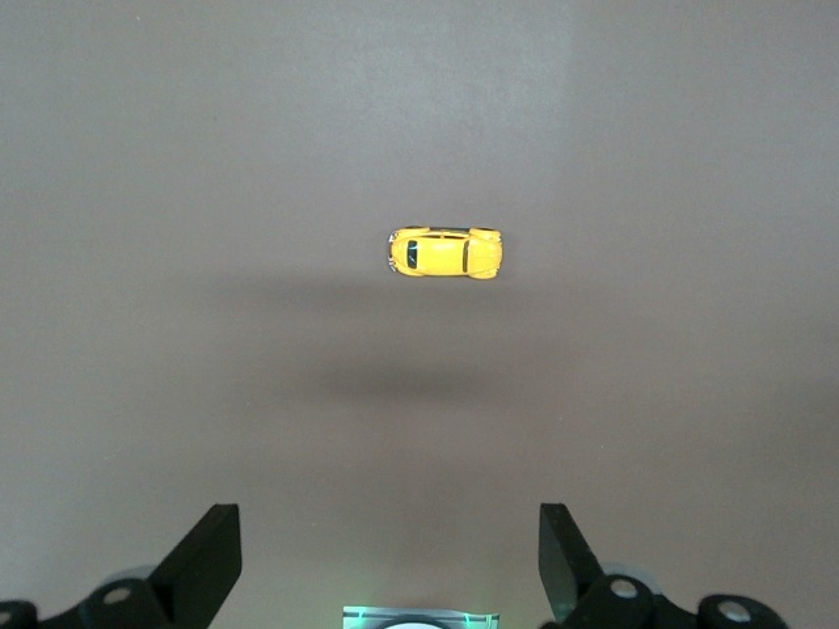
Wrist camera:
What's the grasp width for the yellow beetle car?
4.6 cm.
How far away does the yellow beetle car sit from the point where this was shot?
47.0 cm.
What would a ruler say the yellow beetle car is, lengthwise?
10.6 cm.
